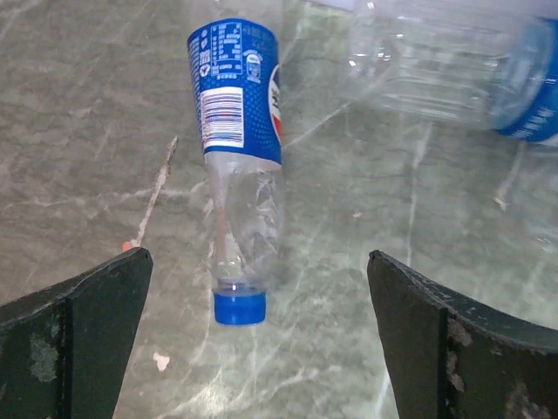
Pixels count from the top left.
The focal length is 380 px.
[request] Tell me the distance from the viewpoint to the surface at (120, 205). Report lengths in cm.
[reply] 27.0 cm
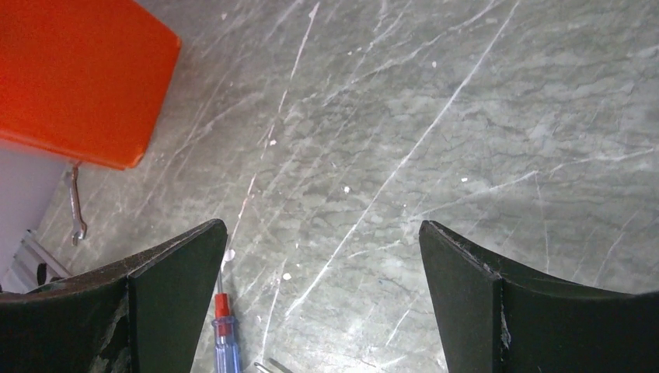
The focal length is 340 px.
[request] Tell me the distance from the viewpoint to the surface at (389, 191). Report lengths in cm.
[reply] 27.6 cm
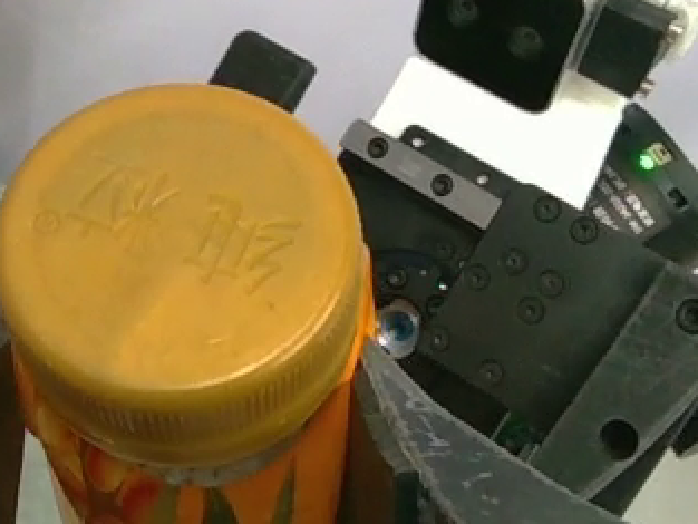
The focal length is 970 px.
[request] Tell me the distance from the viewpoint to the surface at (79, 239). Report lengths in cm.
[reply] 9.8 cm
